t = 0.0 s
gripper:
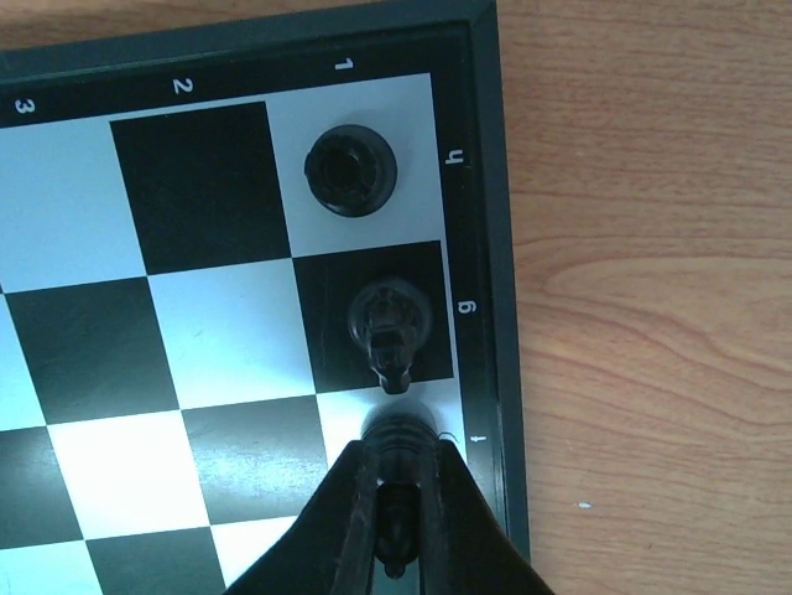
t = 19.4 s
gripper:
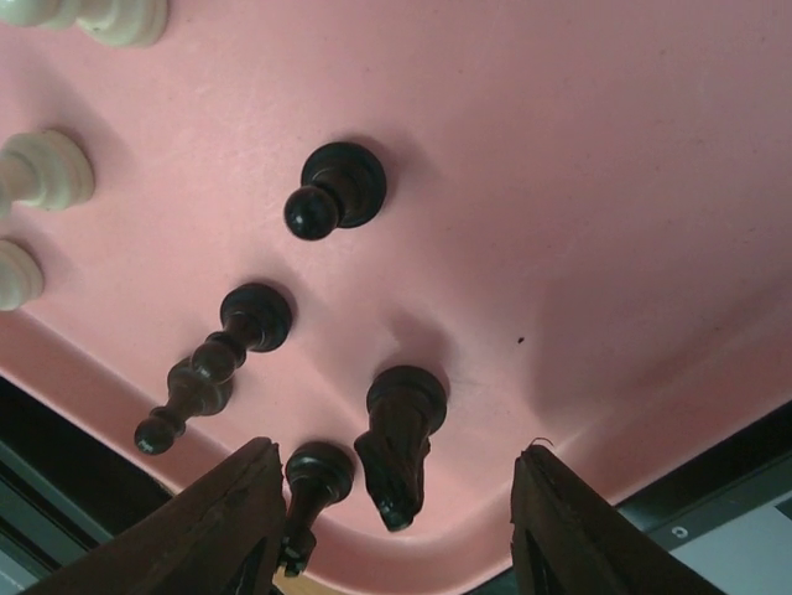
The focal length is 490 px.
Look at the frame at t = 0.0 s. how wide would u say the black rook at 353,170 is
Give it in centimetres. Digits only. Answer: 1.7
